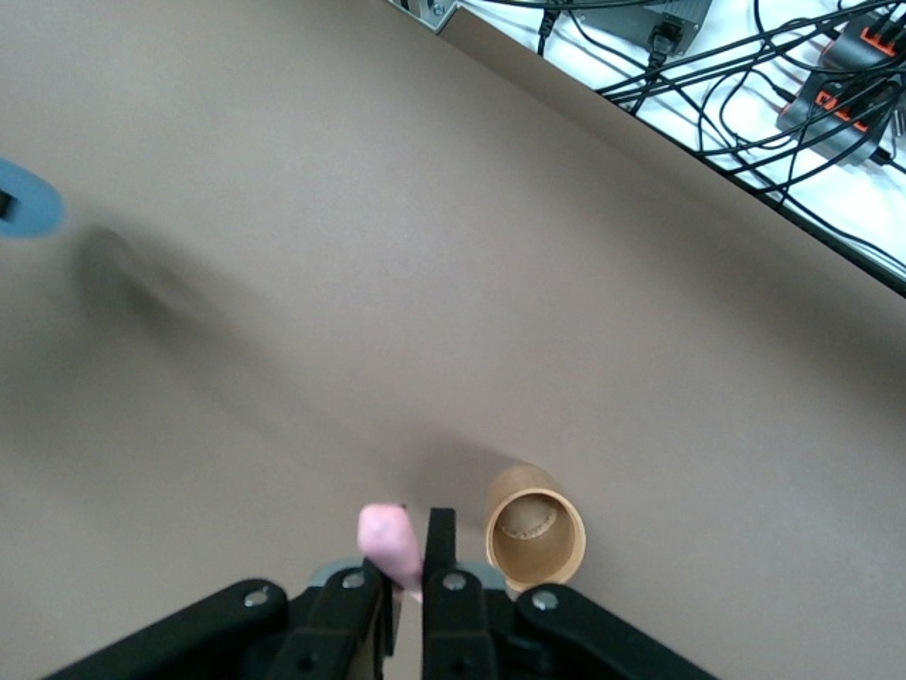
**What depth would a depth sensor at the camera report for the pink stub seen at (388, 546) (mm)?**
approximately 122 mm

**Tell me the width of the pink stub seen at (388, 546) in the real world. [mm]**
approximately 14 mm

